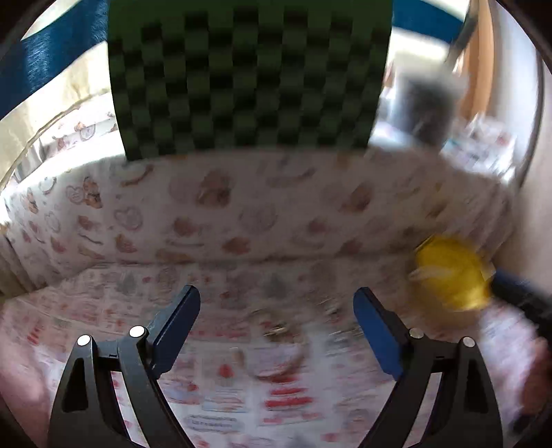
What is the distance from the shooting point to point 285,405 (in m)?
0.126

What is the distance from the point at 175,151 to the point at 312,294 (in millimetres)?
180

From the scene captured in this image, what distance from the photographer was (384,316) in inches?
3.11

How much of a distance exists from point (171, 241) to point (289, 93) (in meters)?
0.176

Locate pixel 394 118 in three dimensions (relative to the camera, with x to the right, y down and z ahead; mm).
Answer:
(135, -125, 186)

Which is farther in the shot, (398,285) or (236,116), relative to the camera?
(398,285)

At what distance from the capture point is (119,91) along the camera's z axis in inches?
3.20

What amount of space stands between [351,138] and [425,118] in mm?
119

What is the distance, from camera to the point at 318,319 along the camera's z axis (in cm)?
18.9

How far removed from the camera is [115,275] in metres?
0.204

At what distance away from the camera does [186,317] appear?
0.087 m

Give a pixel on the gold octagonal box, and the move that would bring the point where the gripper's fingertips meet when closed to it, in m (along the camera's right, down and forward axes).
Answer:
(449, 272), offset (0.178, 0.009, 0.028)

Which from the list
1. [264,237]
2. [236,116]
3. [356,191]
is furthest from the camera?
[264,237]

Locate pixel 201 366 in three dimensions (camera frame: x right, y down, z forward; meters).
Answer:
(-0.062, 0.115, 0.144)

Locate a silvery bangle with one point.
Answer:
[276, 336]

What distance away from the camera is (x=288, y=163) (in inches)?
6.32

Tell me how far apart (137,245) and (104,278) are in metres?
0.078

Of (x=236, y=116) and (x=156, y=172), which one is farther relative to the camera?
(x=156, y=172)

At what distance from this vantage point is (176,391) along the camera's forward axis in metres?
0.123

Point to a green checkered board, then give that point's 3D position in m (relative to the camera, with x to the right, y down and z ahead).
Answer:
[248, 76], at (-0.014, -0.084, 0.093)
